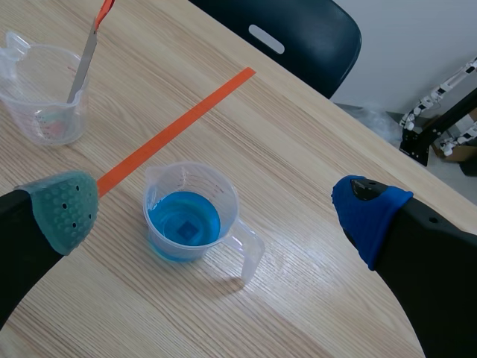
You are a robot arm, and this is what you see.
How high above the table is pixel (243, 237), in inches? 3.2in
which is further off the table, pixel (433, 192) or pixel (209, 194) Pixel (209, 194)
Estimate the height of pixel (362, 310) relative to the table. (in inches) 0.0in
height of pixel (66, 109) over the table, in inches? 3.0in
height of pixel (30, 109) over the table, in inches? 3.2in
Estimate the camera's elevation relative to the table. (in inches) 13.5in
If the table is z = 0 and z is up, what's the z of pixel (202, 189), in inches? 2.0in
